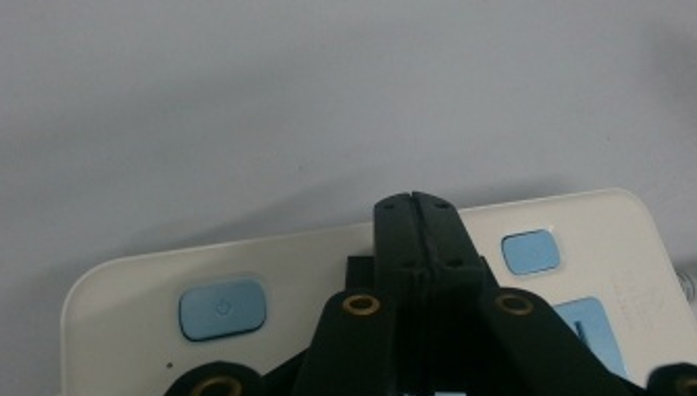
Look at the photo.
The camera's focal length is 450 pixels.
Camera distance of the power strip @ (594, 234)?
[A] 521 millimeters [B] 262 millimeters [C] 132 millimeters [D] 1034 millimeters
C

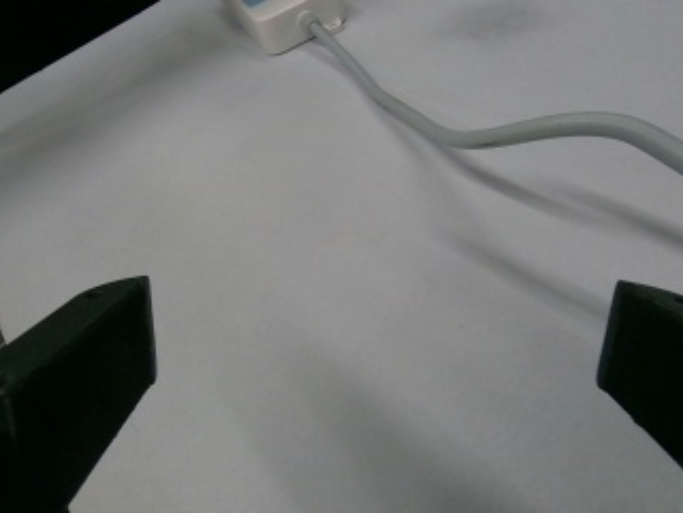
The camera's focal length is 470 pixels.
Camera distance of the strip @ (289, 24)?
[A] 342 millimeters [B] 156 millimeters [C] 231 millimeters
A

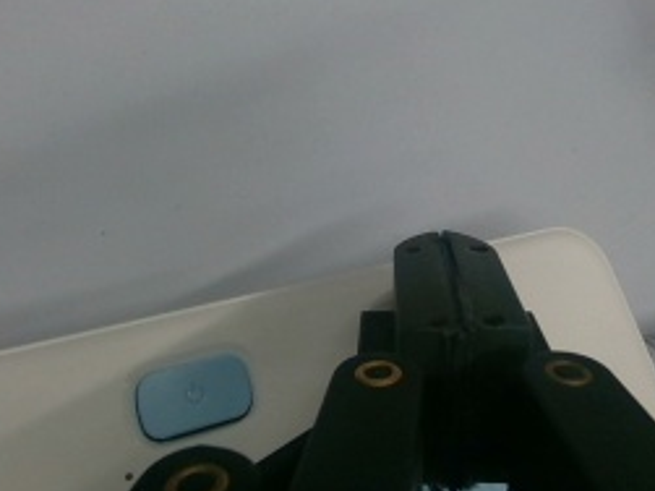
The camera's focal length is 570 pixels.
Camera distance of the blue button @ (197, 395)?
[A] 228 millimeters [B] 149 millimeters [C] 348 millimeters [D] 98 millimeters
D

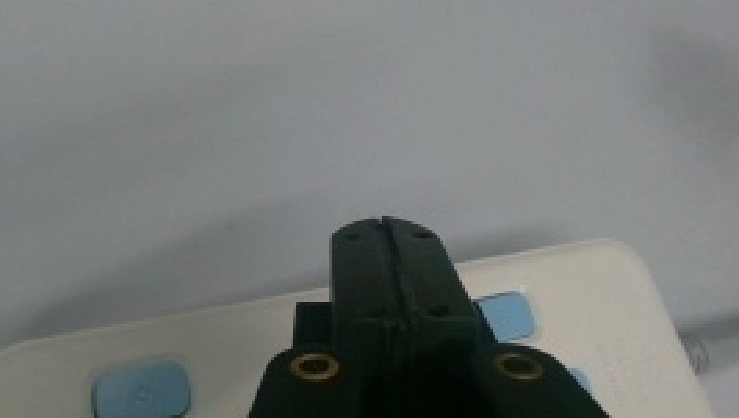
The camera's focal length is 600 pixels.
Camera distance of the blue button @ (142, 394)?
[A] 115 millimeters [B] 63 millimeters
A

